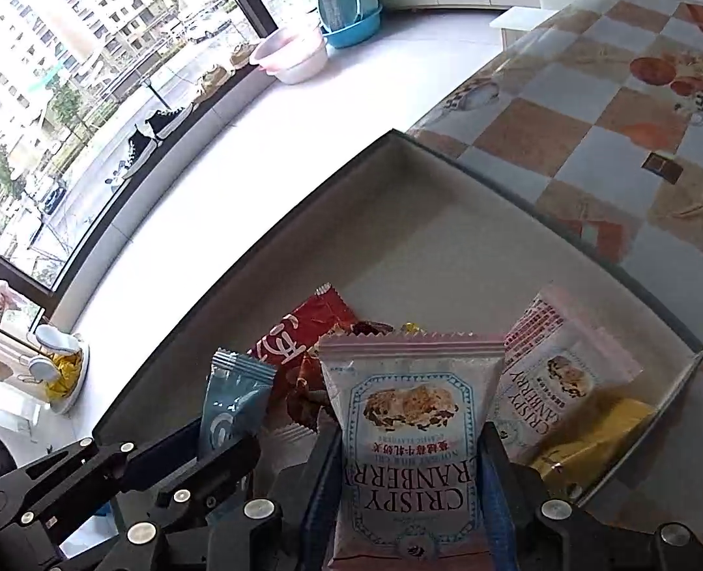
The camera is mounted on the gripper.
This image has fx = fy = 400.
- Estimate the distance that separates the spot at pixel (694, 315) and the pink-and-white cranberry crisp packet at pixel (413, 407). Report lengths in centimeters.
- roughly 15.4 cm
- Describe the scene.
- A black gripper holds a pink and white snack packet above an open box containing other wrapped snacks in red, blue, gold and pink. The box is beside a checked, patterned covering in a bright room with a pale floor. Shoes and plastic basins sit near large windows that look out over a street and buildings.
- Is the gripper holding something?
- Yes, the gripper is holding a snack packet.
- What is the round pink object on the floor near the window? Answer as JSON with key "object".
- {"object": "plastic basin"}
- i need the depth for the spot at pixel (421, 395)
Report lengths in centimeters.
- roughly 11.2 cm
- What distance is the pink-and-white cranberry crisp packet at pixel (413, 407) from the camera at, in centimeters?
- roughly 11.0 cm
